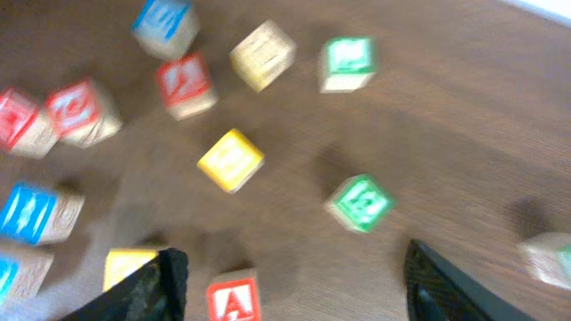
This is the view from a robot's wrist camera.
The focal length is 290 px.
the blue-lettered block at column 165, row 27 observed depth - 22.1 centimetres.
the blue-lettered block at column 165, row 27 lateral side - Left.
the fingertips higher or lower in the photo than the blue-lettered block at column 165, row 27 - Lower.
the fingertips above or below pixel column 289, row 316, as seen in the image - Above.
